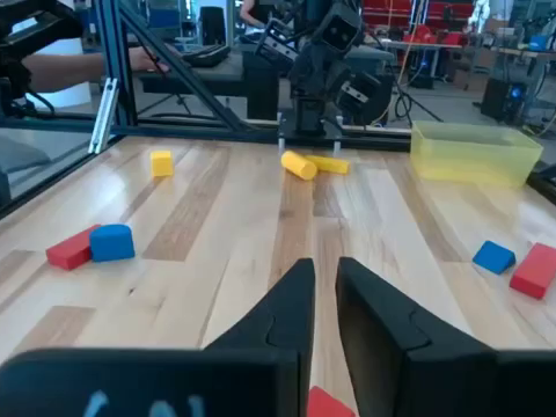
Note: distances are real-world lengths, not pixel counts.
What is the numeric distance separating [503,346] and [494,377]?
314 mm

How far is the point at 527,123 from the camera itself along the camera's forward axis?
146.30 inches

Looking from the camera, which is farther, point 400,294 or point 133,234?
point 133,234

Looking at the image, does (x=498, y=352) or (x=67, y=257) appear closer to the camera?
(x=498, y=352)

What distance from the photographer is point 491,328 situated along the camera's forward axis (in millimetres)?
311

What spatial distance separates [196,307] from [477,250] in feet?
1.032

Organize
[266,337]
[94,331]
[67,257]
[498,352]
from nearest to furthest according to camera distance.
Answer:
[498,352] → [266,337] → [94,331] → [67,257]

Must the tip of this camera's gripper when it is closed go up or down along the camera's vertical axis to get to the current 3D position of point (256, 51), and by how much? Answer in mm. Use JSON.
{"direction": "up", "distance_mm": 240}

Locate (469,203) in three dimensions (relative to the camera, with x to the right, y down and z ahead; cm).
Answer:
(27.7, -0.8, 53.3)

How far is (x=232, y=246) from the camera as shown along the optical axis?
1.346 ft

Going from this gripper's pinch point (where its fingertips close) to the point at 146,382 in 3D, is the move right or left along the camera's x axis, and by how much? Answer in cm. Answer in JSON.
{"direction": "left", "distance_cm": 2.7}

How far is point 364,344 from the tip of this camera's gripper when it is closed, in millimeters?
30

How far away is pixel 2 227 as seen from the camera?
42.1 centimetres

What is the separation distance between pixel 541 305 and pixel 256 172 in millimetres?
413

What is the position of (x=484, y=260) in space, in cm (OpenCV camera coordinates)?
(22.1, 5.5, 39.3)

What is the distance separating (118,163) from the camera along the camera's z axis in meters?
0.609

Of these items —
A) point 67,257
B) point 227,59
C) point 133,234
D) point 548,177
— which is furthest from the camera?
point 227,59

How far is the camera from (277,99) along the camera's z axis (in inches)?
45.61

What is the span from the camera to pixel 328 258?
39.4cm

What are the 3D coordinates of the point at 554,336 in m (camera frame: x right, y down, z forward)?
(0.231, 0.107, 0.304)

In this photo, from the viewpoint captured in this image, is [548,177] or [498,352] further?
[548,177]

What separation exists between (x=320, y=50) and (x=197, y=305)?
38.1 centimetres

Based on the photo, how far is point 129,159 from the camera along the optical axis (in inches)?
24.93

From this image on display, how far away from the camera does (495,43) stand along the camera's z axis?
357.6 cm

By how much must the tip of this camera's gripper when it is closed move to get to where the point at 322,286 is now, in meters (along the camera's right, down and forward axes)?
(0.028, 0.054, 0.245)

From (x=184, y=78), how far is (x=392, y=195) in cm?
44.2

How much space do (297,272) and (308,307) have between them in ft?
0.067
